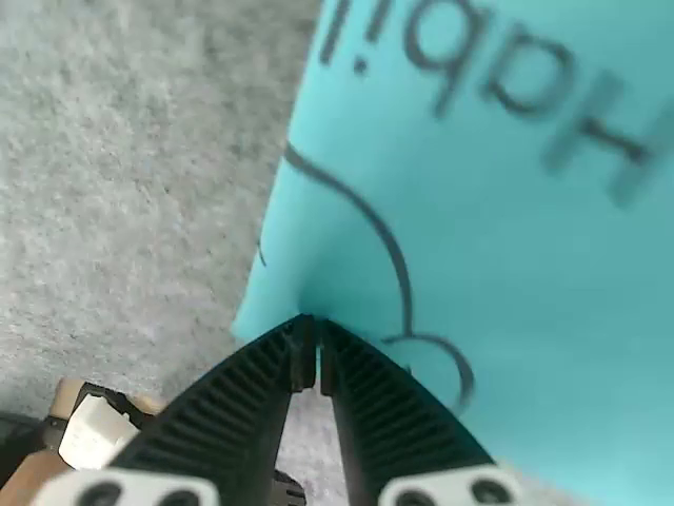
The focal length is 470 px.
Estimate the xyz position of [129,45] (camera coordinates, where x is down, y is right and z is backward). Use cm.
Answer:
(-5.6, -5.8, -12.7)

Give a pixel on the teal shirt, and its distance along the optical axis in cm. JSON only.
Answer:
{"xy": [506, 265], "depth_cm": 10.9}

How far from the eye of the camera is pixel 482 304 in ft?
0.38

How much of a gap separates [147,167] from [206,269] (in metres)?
0.04

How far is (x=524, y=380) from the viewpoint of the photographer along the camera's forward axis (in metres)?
0.12

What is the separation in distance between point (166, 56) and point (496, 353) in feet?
0.38

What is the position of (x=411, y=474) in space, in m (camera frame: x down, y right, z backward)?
(0.037, 0.011, -0.081)

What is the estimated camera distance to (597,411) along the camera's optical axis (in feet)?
0.39

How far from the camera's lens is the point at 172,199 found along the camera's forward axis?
0.508 feet

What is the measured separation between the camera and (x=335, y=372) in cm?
11.1

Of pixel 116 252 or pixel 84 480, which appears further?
pixel 116 252

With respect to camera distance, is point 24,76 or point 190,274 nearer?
point 24,76

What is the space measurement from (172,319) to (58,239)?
0.05 m

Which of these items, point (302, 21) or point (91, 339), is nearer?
point (302, 21)

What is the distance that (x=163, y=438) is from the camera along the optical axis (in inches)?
3.38

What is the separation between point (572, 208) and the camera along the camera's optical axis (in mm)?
98

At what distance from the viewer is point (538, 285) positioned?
10.9 cm

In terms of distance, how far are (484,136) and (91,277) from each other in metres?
0.16
